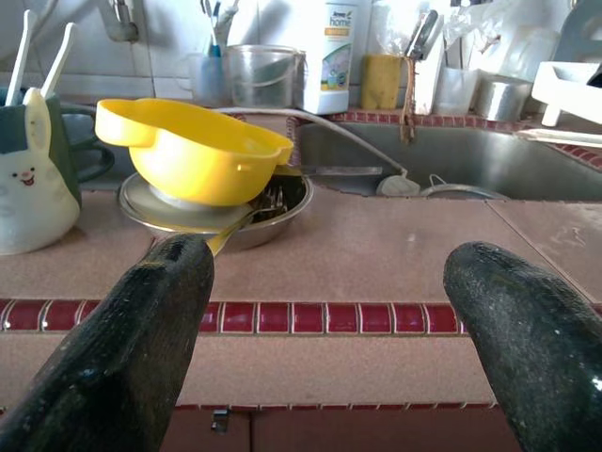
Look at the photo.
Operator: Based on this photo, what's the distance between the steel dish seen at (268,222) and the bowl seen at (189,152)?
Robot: 0.064 m
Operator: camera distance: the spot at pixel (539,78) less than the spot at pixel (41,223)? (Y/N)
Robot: N
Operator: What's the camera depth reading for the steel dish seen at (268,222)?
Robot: 0.242 m
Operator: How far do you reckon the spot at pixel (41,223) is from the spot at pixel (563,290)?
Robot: 0.282 m
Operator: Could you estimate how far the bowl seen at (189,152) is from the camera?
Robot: 0.227 m
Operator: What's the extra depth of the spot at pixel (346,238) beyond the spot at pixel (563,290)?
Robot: 0.214 m
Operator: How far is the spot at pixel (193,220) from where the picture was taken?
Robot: 0.253 m
